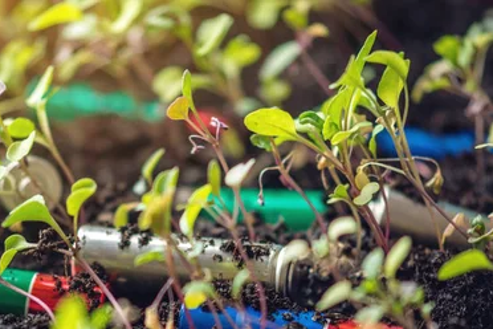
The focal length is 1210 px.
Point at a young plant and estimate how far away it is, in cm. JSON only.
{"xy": [353, 137], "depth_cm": 26.4}
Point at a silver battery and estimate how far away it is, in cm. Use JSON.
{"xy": [200, 255], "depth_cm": 28.5}
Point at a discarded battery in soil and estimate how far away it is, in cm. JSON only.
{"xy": [281, 323], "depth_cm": 27.2}
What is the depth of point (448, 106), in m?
0.37
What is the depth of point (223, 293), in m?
0.28
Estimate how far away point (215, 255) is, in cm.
28.4
